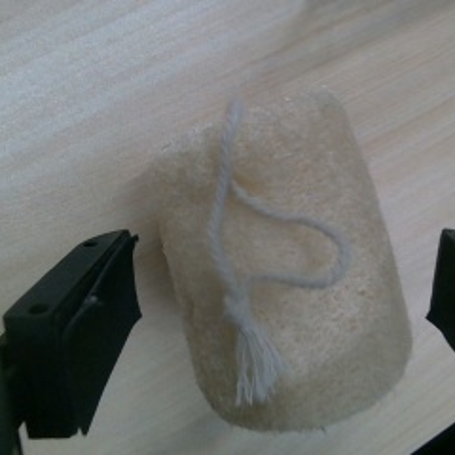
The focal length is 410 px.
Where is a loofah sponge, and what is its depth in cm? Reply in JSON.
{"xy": [279, 251], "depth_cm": 9.3}
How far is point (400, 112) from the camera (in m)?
0.165
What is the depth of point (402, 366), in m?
0.103
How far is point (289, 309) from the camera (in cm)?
9.4
